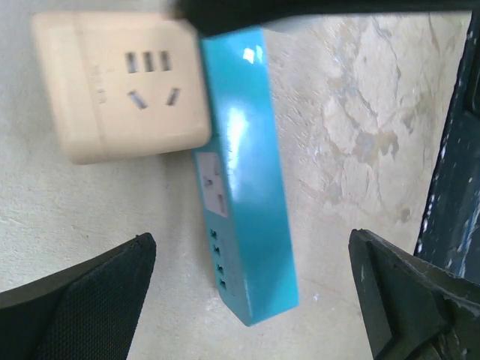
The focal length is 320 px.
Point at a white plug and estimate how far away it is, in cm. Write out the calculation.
Pixel: (120, 58)
Endpoints: (47, 91), (201, 67)
Apparent size = √((201 - 47)² + (91 - 67)²) = 156 px
Real size ≈ 5.7 cm
Depth = focal length · real size / apparent size = 320 · 5.7 / 156 = 11.7 cm
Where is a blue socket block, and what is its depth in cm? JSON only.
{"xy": [237, 161], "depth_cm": 15.3}
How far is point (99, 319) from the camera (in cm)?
9.5
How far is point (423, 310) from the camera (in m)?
0.081
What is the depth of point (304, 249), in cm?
23.6
